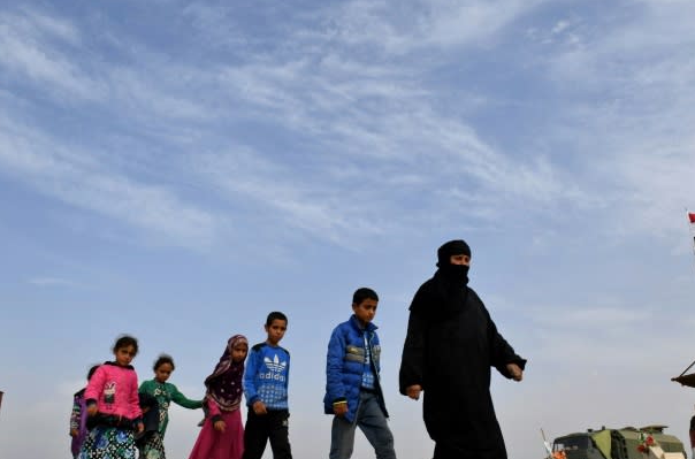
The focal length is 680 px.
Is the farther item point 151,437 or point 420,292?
point 151,437

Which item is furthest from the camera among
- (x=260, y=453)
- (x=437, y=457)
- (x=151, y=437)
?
(x=151, y=437)

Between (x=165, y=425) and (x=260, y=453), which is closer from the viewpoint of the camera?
(x=260, y=453)

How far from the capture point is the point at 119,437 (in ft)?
19.7

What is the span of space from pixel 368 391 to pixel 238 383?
178 cm

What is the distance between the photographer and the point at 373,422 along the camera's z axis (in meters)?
5.51

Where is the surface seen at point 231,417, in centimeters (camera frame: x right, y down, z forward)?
(-118, 191, 688)

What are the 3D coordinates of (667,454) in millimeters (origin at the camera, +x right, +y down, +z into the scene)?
(6598, 4655, 13906)

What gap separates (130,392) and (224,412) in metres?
1.05

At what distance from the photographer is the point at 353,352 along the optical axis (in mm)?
5647

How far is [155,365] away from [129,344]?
109 cm

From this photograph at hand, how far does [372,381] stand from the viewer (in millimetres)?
5626

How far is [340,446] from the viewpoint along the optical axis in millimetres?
5478

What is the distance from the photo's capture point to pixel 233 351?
22.5 feet

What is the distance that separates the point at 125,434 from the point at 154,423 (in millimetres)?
979

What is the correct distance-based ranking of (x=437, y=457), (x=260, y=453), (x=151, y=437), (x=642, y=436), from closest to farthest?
(x=437, y=457) < (x=260, y=453) < (x=151, y=437) < (x=642, y=436)

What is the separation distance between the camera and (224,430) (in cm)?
682

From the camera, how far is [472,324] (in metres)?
5.28

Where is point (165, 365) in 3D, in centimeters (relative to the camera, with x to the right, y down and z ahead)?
(-197, 147, 733)

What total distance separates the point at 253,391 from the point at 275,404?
0.24 meters

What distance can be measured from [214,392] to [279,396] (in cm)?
99

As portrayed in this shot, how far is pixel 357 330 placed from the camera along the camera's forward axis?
582 cm

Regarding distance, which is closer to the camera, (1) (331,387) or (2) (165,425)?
(1) (331,387)
